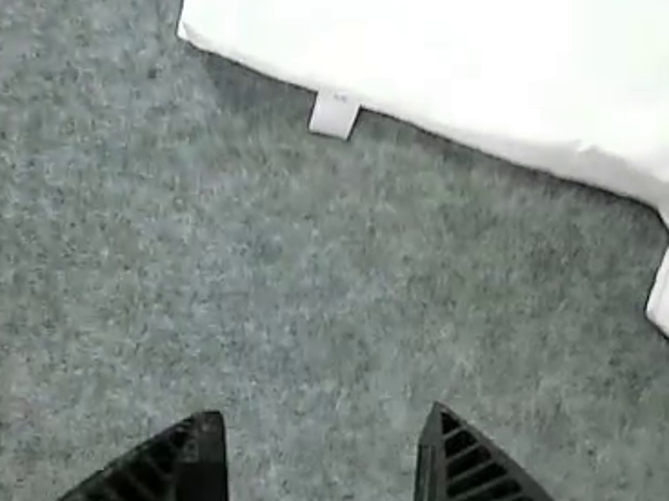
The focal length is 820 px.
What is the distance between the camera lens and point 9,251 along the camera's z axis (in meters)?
0.275

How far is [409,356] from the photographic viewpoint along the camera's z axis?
284 mm

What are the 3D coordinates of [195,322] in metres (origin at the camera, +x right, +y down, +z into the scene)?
(-0.048, 0.025, 0.278)

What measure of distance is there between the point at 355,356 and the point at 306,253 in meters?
0.039

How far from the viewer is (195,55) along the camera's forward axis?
290 mm

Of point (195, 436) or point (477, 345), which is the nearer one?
point (195, 436)

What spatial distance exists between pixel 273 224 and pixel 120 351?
68 millimetres

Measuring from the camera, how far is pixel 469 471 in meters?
0.114

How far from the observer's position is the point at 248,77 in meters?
0.291

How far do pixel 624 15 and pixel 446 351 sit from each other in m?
0.134

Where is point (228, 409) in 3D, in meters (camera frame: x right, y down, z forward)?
(-0.036, 0.054, 0.276)

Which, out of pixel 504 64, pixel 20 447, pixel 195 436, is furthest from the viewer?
pixel 504 64

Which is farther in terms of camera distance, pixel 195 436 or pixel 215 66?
pixel 215 66

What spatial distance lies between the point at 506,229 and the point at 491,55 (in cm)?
6.1

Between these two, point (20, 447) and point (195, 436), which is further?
point (20, 447)

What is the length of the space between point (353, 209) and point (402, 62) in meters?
0.054

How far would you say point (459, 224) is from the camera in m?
0.292

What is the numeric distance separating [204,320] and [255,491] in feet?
0.198

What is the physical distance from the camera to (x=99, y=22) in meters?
0.287

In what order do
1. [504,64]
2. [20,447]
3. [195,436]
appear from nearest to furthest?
[195,436]
[20,447]
[504,64]

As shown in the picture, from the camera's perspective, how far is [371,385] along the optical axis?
0.924ft

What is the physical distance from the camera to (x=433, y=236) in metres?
0.290

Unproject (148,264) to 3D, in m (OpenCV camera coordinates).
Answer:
(-0.064, 0.005, 0.279)
